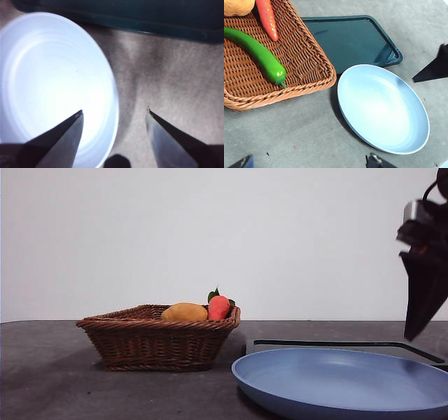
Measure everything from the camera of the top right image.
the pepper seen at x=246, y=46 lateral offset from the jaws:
left: 104 millimetres
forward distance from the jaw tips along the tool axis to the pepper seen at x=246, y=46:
285 millimetres
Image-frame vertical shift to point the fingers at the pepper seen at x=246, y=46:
up
